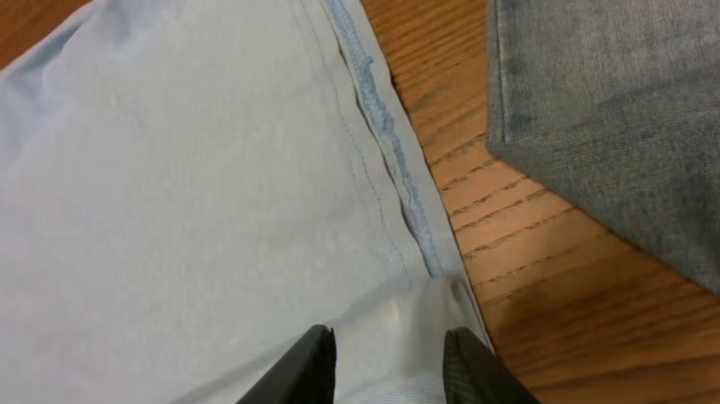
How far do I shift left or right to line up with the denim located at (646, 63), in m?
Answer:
right 0.09m
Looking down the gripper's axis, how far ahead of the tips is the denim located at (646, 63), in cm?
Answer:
approximately 8cm
